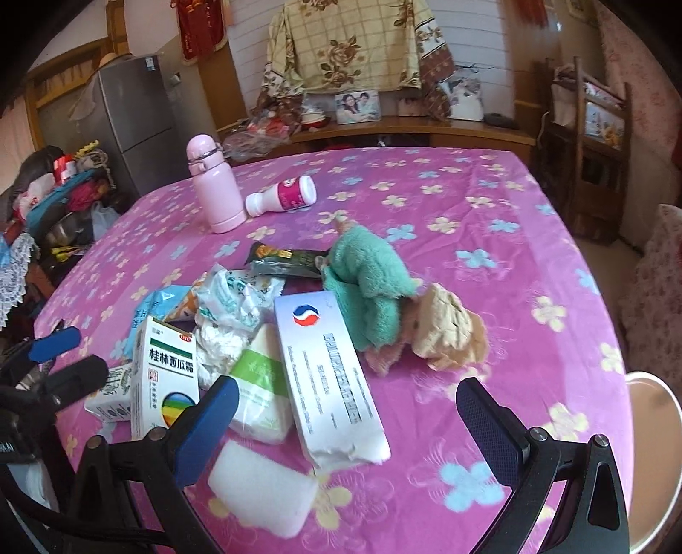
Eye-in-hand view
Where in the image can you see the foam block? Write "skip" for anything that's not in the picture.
(264, 499)

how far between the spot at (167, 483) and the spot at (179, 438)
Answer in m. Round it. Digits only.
0.02

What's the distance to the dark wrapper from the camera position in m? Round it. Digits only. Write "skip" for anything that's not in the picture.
0.25

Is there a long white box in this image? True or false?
true

